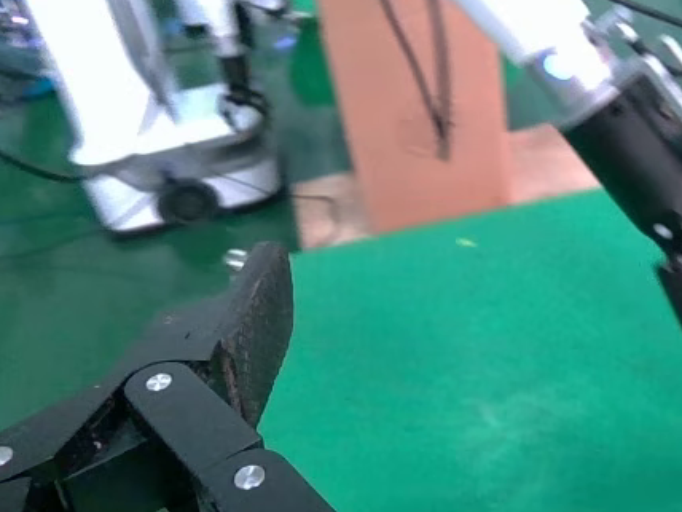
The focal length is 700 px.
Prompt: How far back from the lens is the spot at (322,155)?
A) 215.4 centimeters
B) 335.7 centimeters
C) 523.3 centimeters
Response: A

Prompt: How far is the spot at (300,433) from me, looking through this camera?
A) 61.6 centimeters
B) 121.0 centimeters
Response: A

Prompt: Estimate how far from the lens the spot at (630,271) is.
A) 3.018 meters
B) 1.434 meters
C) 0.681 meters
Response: C

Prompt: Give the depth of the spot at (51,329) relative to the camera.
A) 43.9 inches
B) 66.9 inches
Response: B

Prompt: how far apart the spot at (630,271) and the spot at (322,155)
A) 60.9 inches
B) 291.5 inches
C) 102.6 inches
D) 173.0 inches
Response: A

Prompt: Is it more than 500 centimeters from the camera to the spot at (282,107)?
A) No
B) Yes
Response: A

